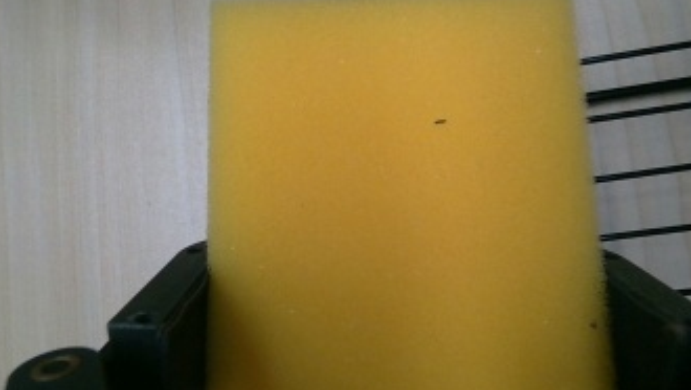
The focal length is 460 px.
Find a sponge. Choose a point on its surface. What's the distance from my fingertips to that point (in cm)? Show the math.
Where the fingertips would meet: pixel (384, 256), depth: about 11.2 cm
Sponge: pixel (403, 240), depth: about 7.7 cm
Ahead = object depth - fingertip depth = 7.7 - 11.2 = -3.5 cm
Right of the fingertips: about 0.0 cm
Down from the fingertips: about -0.5 cm
Distance = sqrt(ahead^2 + right^2 + down^2) = sqrt((-3.5)^2 + 0.0^2 + (-0.5)^2) = 3.5 cm
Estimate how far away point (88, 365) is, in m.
0.063
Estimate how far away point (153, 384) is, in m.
0.066
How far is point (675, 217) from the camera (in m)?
0.160
